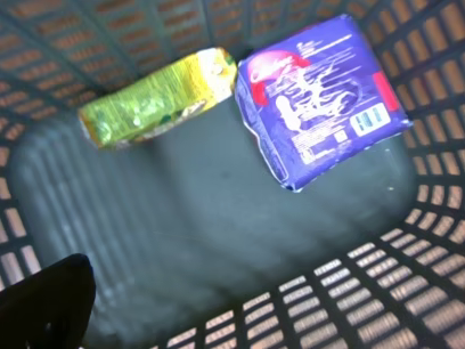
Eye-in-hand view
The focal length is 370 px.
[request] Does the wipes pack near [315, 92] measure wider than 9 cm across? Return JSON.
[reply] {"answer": true}
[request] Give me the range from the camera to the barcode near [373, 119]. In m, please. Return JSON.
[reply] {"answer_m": 0.325}
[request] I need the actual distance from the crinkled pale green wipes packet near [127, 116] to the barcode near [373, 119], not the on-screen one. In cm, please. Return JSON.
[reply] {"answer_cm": 20.8}
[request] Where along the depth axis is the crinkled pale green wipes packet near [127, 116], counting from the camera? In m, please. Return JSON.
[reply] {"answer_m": 0.303}
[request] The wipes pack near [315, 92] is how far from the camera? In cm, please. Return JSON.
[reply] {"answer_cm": 31.9}
